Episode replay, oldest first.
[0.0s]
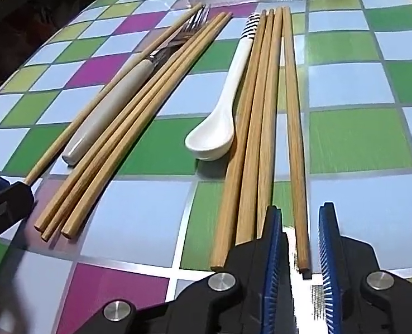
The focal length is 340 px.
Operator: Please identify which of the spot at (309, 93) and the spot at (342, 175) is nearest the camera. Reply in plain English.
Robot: The spot at (342, 175) is in front.
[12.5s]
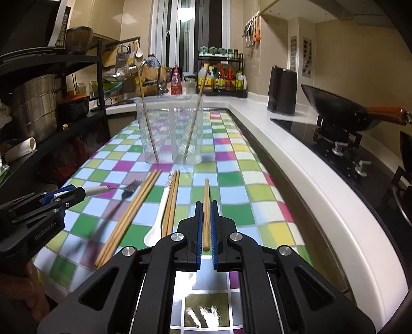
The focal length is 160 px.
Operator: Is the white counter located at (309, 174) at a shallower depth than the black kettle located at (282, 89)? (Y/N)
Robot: Y
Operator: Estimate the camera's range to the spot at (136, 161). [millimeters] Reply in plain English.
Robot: The camera is 378 millimeters from the spot at (136, 161).
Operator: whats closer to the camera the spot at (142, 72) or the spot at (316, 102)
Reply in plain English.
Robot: Going with the spot at (316, 102).
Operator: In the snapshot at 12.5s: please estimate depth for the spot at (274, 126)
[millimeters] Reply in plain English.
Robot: It's about 492 millimeters away.
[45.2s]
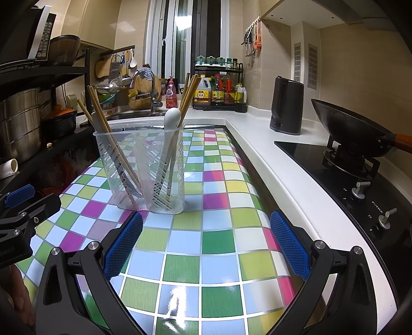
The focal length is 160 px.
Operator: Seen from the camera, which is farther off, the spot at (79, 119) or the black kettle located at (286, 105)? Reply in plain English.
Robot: The spot at (79, 119).
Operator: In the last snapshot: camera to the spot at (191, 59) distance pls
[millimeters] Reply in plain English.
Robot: Somewhere near 1209 millimeters.
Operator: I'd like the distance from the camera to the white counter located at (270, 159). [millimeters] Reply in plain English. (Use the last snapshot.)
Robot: It's roughly 361 millimeters from the lens.
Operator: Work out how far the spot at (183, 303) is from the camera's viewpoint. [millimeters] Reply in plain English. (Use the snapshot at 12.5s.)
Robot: I'd estimate 124 millimeters.
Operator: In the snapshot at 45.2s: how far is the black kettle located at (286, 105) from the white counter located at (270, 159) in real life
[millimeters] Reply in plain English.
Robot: ~371 millimeters
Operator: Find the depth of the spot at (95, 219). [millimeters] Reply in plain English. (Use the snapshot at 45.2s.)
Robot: Its depth is about 240 millimeters.
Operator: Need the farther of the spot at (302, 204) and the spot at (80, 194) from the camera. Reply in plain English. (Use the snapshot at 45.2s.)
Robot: I think the spot at (80, 194).
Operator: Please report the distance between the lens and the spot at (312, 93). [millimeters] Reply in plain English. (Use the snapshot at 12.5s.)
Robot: 370 millimeters.
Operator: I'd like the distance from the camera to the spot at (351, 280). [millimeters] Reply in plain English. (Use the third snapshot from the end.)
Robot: Close to 73 millimeters.
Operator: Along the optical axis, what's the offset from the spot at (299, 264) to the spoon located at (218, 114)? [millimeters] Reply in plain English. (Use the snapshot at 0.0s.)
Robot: The spoon located at (218, 114) is farther by 59 millimeters.
